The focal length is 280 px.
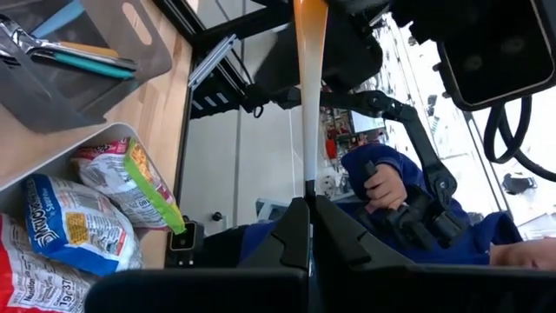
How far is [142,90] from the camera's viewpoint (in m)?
0.465

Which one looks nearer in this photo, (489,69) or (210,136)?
(489,69)

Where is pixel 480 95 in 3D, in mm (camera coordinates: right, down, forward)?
(106, -34, 148)

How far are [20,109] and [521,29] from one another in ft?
1.301

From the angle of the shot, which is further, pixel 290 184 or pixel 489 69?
pixel 290 184

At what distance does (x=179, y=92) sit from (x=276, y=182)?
111.60 inches

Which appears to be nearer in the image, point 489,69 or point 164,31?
point 489,69

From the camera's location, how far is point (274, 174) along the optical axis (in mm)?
3340

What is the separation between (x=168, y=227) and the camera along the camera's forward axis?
0.298 m

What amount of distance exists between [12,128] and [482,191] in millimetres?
4112

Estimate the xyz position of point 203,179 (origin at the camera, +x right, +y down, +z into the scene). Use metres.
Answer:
(-0.541, 0.144, 1.986)

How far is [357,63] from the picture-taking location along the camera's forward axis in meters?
0.168

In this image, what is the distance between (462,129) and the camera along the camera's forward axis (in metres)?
3.618

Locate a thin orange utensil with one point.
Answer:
[308,87]

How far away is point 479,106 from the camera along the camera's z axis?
0.150 meters

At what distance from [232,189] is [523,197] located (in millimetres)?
3275

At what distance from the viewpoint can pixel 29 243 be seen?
0.723ft

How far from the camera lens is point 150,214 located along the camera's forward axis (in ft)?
0.950
